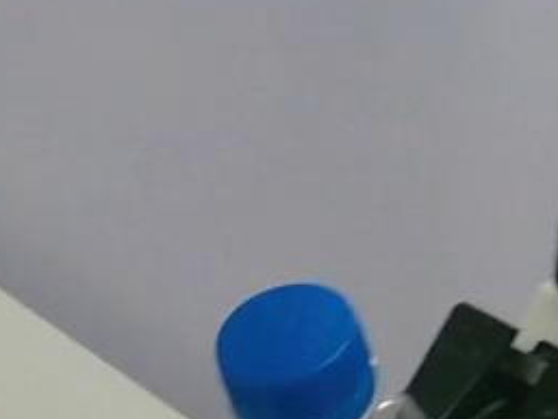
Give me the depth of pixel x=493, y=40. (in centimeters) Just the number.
77.2

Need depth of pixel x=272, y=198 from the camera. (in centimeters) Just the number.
83.5

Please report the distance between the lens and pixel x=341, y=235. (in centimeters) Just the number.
82.7

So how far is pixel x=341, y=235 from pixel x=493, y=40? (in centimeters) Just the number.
20.0

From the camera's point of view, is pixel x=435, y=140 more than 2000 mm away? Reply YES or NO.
NO

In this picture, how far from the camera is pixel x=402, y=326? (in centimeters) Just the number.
83.1

